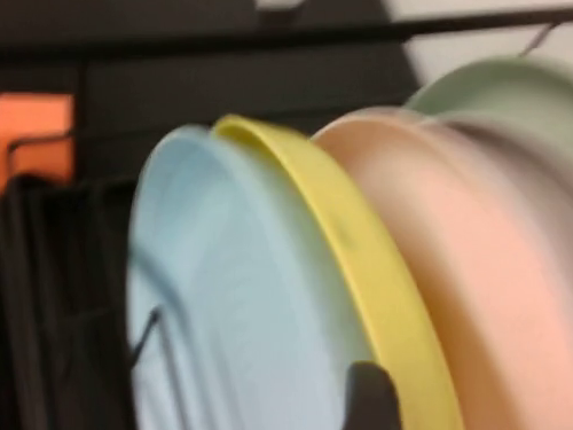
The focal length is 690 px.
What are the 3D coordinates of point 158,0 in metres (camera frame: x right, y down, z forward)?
(-0.084, -0.141, 0.461)

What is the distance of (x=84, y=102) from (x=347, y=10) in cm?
20.4

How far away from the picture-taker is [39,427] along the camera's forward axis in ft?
1.01

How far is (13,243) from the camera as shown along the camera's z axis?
348 millimetres

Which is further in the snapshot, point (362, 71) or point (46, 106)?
point (362, 71)

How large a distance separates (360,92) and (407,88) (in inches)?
1.40

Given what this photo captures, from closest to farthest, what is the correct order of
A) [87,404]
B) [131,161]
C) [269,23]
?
[87,404] → [131,161] → [269,23]

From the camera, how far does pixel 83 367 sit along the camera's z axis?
13.07 inches

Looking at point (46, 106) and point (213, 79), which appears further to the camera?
point (213, 79)

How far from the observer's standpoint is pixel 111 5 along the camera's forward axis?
17.69 inches

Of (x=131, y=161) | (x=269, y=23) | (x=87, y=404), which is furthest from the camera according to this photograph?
(x=269, y=23)

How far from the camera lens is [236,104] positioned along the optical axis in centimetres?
43.8

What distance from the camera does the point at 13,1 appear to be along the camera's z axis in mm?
431

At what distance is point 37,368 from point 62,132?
0.394 feet

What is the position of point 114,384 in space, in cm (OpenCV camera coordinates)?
(-8.3, 8.2, 33.2)

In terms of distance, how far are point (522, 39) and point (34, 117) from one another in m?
0.29

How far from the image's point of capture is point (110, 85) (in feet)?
1.38

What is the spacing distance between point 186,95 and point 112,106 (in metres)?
0.05

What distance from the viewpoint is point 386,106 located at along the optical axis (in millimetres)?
468

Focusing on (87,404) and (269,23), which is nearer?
(87,404)

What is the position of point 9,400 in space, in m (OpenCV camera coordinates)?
(-0.128, 0.086, 0.320)

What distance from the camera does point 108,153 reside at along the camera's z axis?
0.40 m

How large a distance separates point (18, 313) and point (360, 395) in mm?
276
